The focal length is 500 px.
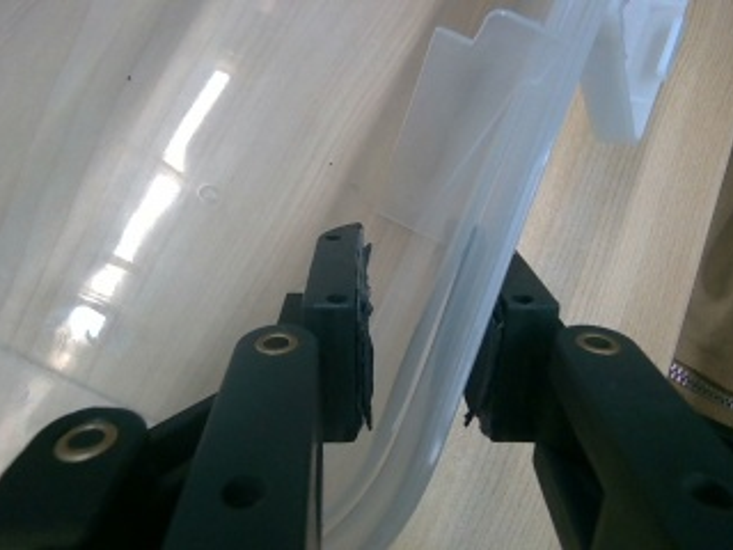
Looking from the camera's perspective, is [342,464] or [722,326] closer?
[342,464]

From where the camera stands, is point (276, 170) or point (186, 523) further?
point (276, 170)

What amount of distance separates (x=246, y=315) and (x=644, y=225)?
0.148 meters

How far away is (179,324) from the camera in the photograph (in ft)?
0.527

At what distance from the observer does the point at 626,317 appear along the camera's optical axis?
0.176m

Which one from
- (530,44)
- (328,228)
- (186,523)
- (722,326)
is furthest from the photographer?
(722,326)

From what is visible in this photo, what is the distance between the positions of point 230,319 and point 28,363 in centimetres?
6.2

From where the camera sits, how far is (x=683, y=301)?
17.9 centimetres

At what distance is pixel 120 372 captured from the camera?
15.6 centimetres

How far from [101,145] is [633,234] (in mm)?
193

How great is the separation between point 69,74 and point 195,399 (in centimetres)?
12.3

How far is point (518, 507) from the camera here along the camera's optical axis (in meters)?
0.159

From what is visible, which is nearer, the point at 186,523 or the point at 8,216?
the point at 186,523

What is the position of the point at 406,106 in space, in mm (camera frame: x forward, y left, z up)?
(185, -15, 63)

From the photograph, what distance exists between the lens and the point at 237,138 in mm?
176

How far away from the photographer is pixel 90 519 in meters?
0.049

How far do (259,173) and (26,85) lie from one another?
87mm

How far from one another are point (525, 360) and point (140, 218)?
5.36 inches

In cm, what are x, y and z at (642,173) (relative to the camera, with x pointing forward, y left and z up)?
(18.9, -10.6, 3.9)

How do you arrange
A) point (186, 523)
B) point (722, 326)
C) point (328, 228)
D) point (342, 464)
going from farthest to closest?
point (722, 326) → point (328, 228) → point (342, 464) → point (186, 523)

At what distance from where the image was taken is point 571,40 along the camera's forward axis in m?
0.078

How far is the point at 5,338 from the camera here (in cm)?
15.5

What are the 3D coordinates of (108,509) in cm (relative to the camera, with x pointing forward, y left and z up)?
(5.1, 2.7, -2.4)
